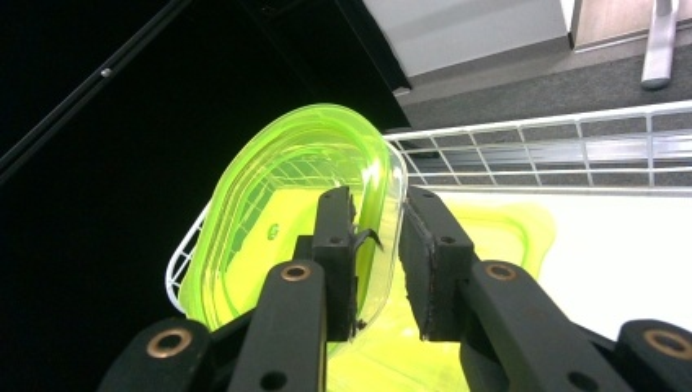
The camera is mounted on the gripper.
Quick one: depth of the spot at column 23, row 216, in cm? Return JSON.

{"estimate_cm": 85.5}

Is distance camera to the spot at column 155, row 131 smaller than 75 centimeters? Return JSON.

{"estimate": false}

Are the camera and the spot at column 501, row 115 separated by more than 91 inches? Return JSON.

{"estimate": false}

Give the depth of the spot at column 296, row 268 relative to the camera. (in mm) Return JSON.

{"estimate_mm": 72}

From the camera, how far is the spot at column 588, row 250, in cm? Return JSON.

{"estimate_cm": 17.3}

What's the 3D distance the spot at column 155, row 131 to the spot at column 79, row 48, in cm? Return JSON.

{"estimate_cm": 26.6}

